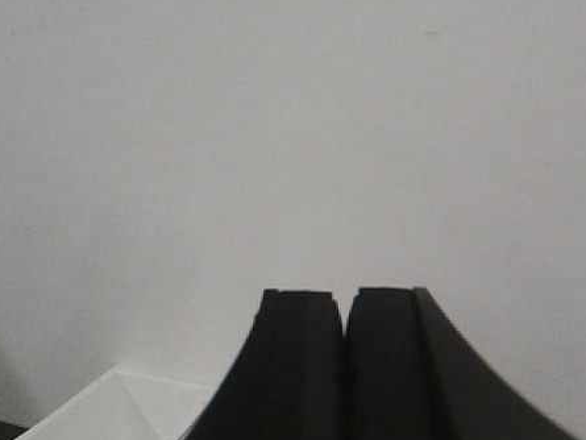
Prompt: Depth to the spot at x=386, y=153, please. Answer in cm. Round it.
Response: 68 cm

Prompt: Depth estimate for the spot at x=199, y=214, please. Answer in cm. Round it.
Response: 79 cm

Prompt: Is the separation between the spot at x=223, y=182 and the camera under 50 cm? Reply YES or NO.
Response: NO

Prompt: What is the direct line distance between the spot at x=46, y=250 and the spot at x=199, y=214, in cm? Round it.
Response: 24 cm

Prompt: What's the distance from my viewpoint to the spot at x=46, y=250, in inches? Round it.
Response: 35 in

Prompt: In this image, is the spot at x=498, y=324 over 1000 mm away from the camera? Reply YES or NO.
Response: NO

